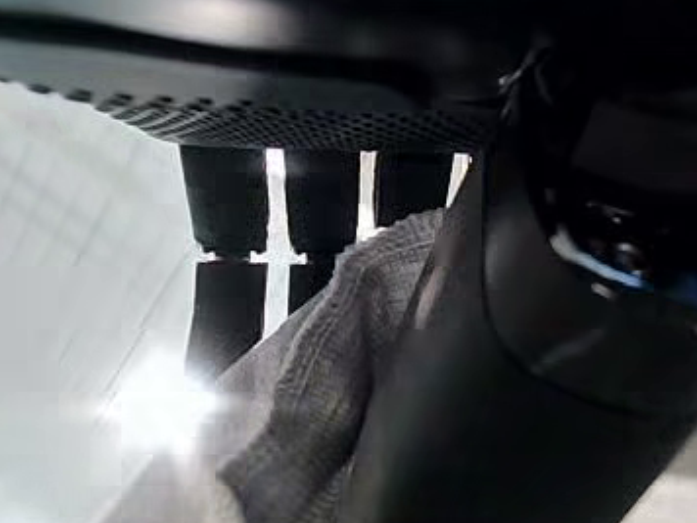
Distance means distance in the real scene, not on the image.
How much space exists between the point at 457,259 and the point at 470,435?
0.073 feet

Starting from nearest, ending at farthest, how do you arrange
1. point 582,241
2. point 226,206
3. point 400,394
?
point 582,241 < point 400,394 < point 226,206

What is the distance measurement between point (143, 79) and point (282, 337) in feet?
0.16

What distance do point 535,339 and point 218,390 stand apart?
0.218 feet

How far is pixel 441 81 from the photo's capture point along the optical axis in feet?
0.22

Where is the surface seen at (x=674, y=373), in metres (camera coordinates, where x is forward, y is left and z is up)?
(0.060, -0.035, -0.012)

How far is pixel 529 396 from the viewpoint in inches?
2.64

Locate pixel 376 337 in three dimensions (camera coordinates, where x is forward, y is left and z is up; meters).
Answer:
(0.099, -0.005, -0.013)

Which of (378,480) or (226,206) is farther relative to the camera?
(226,206)

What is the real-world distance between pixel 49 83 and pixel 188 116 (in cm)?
1.7

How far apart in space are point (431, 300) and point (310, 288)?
75 millimetres

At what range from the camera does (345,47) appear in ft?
0.21

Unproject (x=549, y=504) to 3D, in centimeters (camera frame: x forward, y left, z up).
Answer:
(7.4, -2.6, -3.1)

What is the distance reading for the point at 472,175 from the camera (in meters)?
0.07

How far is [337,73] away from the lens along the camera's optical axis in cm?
6.8

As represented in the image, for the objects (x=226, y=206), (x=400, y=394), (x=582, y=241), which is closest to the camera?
(x=582, y=241)

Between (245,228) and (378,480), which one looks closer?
(378,480)

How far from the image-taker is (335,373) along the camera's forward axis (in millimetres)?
99

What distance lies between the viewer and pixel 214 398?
110 mm

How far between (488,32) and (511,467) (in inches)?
2.01

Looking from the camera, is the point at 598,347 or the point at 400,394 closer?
the point at 598,347

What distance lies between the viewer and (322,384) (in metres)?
0.10

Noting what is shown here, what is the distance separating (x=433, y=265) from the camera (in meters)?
0.08
